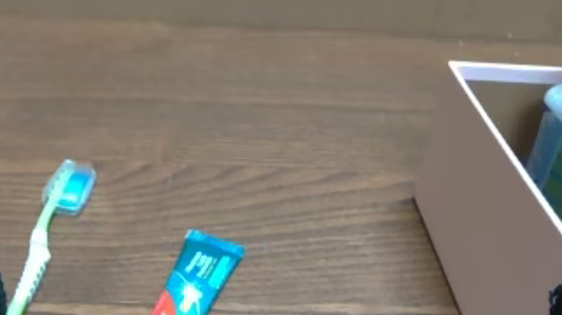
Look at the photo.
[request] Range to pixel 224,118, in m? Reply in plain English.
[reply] Pixel 224,118 is at a depth of 0.454 m.
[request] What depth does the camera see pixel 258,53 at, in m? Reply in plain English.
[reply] From the lens, pixel 258,53 is about 0.555 m away.
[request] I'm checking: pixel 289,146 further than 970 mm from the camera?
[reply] No
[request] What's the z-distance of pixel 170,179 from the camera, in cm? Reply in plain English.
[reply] From where the picture was taken, pixel 170,179 is about 38.6 cm away.
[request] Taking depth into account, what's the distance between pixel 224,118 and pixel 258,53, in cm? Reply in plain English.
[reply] A string stretched from pixel 224,118 to pixel 258,53 would measure 12.5 cm.
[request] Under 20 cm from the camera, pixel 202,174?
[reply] No
